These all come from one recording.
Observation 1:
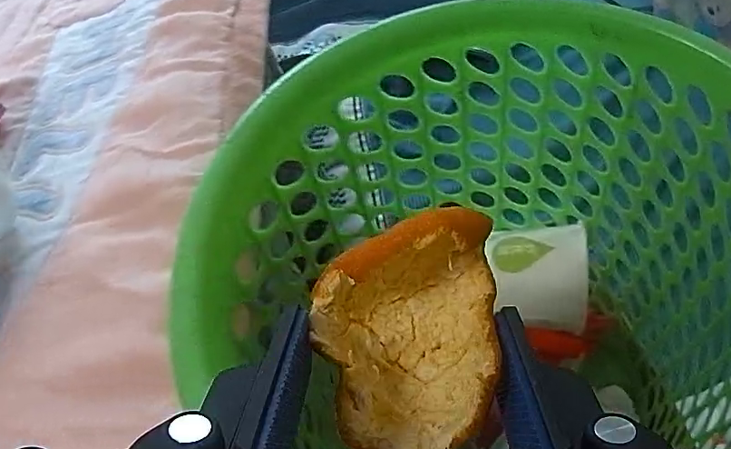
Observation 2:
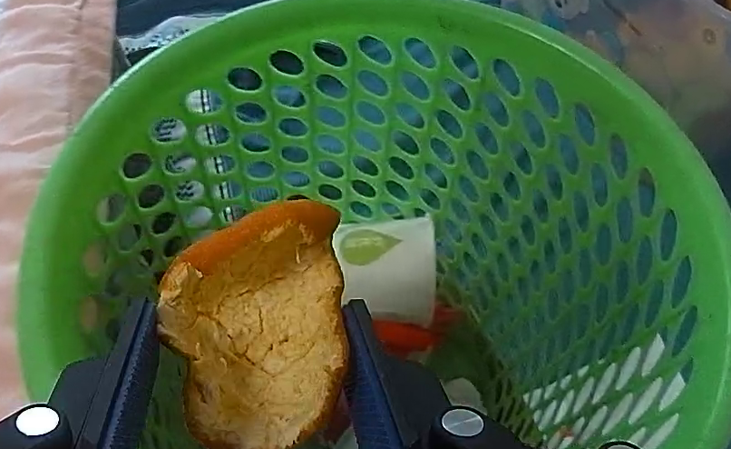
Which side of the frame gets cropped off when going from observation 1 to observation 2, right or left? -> left
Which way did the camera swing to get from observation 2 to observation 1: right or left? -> left
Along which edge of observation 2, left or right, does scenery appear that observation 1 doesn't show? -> right
